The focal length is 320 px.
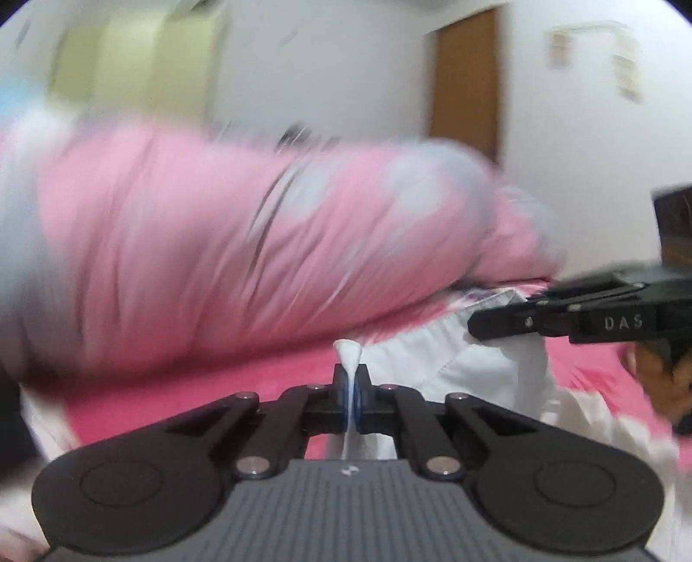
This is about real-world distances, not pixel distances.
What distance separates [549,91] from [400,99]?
123.5 cm

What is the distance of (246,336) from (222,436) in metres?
0.23

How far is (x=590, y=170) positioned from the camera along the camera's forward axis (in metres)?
1.11

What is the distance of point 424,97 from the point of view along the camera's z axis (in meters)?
2.20

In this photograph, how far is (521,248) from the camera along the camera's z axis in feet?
1.99

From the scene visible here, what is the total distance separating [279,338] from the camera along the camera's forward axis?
313 mm

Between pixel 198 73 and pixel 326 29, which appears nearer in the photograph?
pixel 198 73

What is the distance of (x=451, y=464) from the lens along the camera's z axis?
0.06 metres

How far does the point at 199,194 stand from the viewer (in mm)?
246

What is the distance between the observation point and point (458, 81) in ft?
6.03

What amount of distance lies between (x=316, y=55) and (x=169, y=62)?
105.3 cm

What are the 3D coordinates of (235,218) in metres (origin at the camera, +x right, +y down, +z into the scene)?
(-0.097, -0.065, 0.259)

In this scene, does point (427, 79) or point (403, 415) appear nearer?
point (403, 415)

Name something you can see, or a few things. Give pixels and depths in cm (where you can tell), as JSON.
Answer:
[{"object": "white garment", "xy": [454, 372]}, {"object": "pink bed", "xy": [268, 372], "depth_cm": 30.8}, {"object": "pink quilt", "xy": [195, 251], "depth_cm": 23.5}]

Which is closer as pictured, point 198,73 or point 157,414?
point 157,414

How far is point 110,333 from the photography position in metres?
0.21

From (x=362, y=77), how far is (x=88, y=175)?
7.749ft

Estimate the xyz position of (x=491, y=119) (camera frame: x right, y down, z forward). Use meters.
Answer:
(0.880, -1.073, 1.624)
